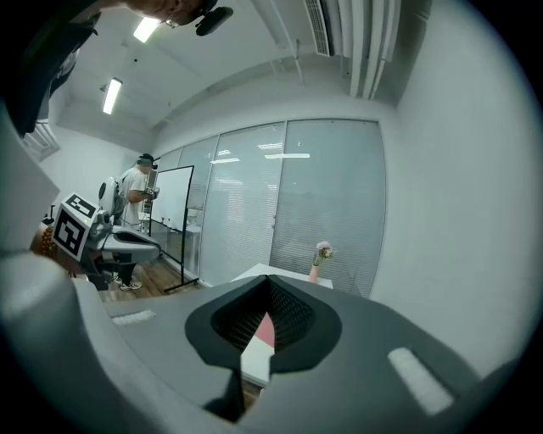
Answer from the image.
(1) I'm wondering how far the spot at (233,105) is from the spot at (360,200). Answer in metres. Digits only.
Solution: 2.33
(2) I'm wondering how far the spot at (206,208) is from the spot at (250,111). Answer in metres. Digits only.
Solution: 1.59
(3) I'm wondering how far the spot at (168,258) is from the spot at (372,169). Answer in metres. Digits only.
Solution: 3.49
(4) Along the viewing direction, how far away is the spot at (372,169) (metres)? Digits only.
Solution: 1.01
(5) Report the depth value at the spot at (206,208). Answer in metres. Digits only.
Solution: 1.75
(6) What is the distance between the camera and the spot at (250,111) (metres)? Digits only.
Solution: 1.59
